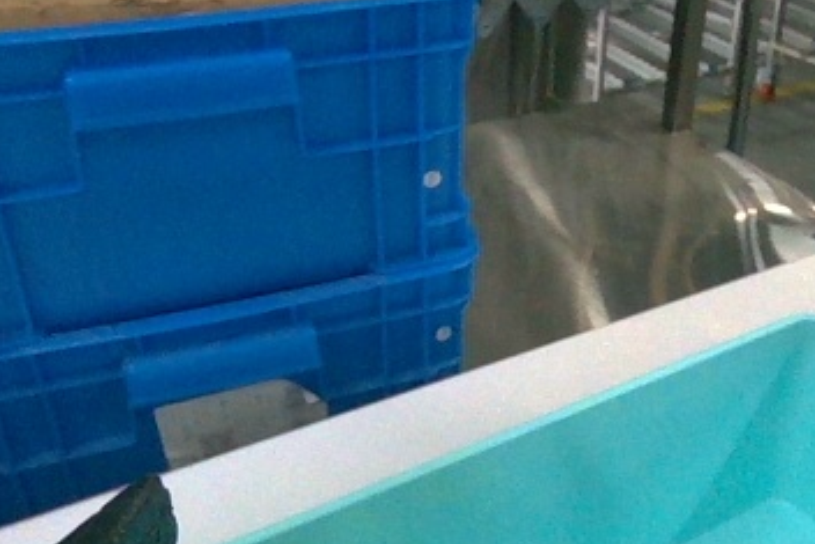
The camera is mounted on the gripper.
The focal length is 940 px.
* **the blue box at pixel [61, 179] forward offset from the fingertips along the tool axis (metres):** 0.338
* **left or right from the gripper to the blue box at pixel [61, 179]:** left
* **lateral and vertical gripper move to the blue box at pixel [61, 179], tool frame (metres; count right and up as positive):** [-0.209, -0.117]
